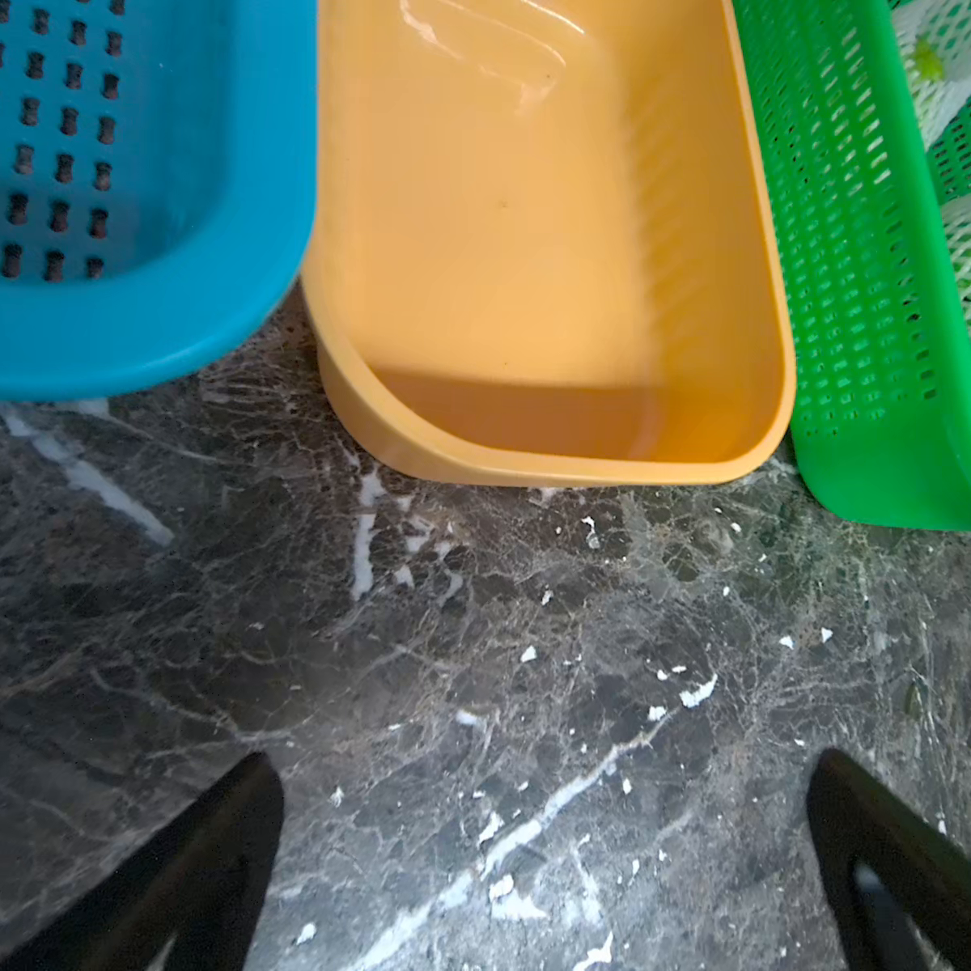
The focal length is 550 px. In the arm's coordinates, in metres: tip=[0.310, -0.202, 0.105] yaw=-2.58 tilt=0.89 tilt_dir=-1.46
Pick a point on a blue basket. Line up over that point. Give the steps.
Blue basket: pixel (48, 167)
Where the gripper would land: (406, 725)
Offset right in the image ≈ -0.116 m
Offset up in the image ≈ 0.145 m
Image right, in the arm's axes = (cos(yaw), sin(yaw)) = (cos(-2.58), sin(-2.58)) = (-0.846, -0.533)
Image up, in the arm's axes = (-sin(yaw), cos(yaw)) = (0.533, -0.846)
Move = offset right × image right + offset up × image up = -0.116 × (-0.846, -0.533) + 0.145 × (0.533, -0.846) = (0.175, -0.061) m
Goal = tip + move = (0.310, -0.202) + (0.175, -0.061) = (0.485, -0.263) m
Length of the move = √(0.175² + (-0.061)²) = 0.185 m
Lined up before the move (within 0.02 m)? 0.185 ≥ 0.02, so no
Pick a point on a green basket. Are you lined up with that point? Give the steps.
Green basket: pixel (901, 460)
Where the gripper would land: (406, 725)
Offset right in the image ≈ 0.176 m
Offset up in the image ≈ 0.089 m
Image right, in the arm's axes = (cos(yaw), sin(yaw)) = (cos(-2.58), sin(-2.58)) = (-0.846, -0.533)
Image up, in the arm's axes = (-sin(yaw), cos(yaw)) = (0.533, -0.846)
Move = offset right × image right + offset up × image up = 0.176 × (-0.846, -0.533) + 0.089 × (0.533, -0.846) = (-0.101, -0.169) m
Goal = tip + move = (0.310, -0.202) + (-0.101, -0.169) = (0.209, -0.371) m
Length of the move = √((-0.101)² + (-0.169)²) = 0.197 m
Lined up (within 0.02 m)? 0.197 ≥ 0.02, so no
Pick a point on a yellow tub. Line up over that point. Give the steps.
Yellow tub: pixel (545, 294)
Where the gripper would land: (406, 725)
Offset right in the image ≈ 0.045 m
Offset up in the image ≈ 0.154 m
Image right, in the arm's axes = (cos(yaw), sin(yaw)) = (cos(-2.58), sin(-2.58)) = (-0.846, -0.533)
Image up, in the arm's axes = (-sin(yaw), cos(yaw)) = (0.533, -0.846)
Move = offset right × image right + offset up × image up = 0.045 × (-0.846, -0.533) + 0.154 × (0.533, -0.846) = (0.044, -0.154) m
Goal = tip + move = (0.310, -0.202) + (0.044, -0.154) = (0.354, -0.356) m
Length of the move = √(0.044² + (-0.154)²) = 0.160 m
Lined up before the move (within 0.02 m)? 0.160 ≥ 0.02, so no
